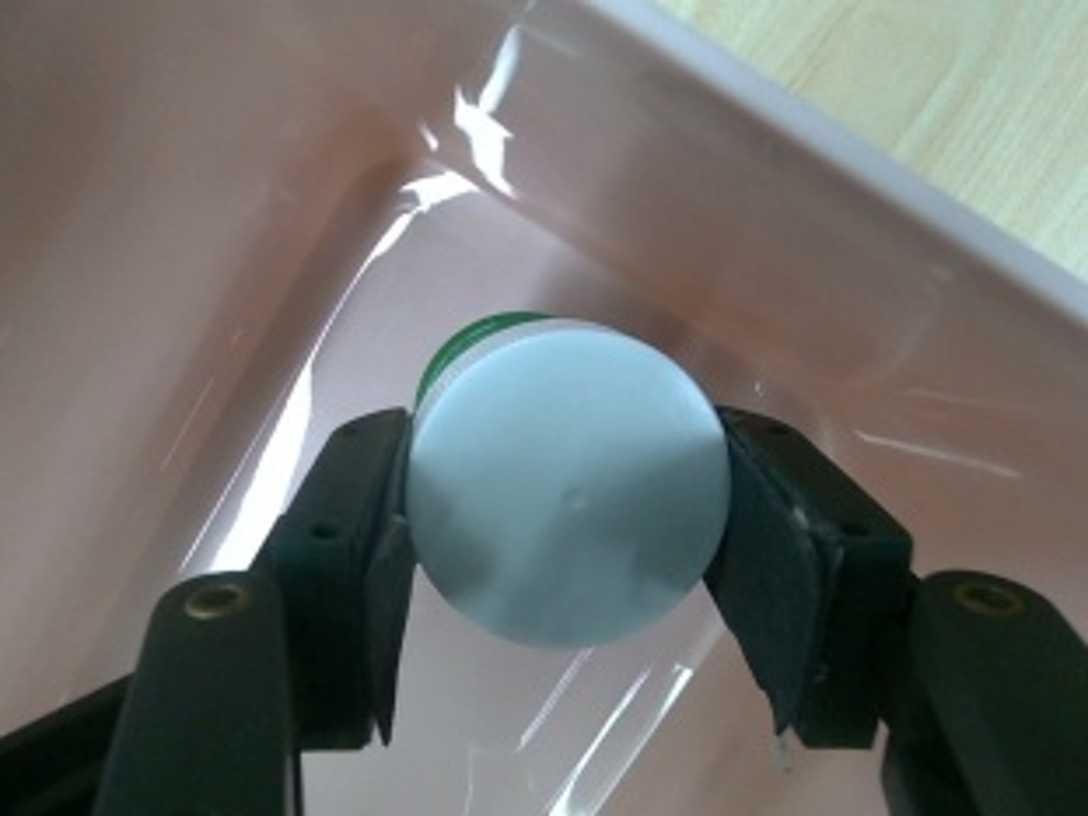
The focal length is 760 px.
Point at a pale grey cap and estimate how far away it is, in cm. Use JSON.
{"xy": [561, 485], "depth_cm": 8.3}
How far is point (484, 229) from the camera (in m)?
0.195
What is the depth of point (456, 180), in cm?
19.3
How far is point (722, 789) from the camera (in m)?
0.211
